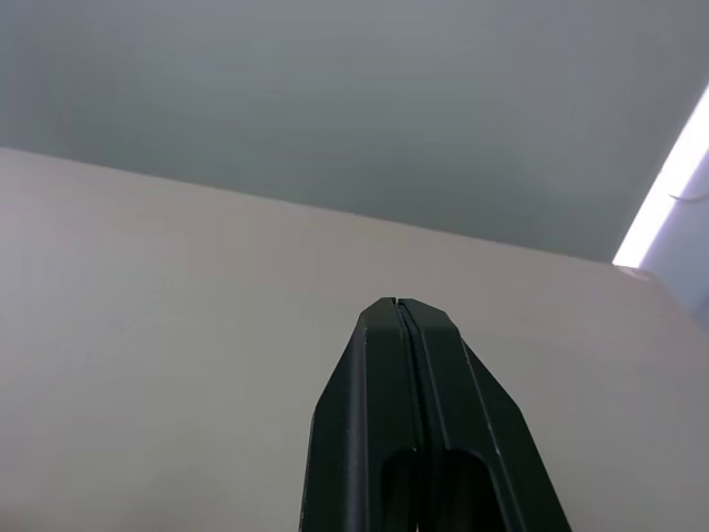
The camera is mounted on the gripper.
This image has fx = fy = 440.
Measured from the camera, point <660, 154> is 73.4 centimeters away.
Point <341, 369> appears at a camera distance of 7.2 centimeters.
Between point <469, 408> and point <394, 400>, the distance is 1.1 centimeters.
Point <411, 359> and point <660, 154> sit about 86.8 centimeters from each other.
The photo places point <411, 359> at a depth of 7.1 centimeters.
Point <469, 408> sits 6.3 centimeters from the camera.
The depth of point <411, 361> is 7.1 centimeters.
The distance between the lens and point <500, 395> is 6.7 centimeters.
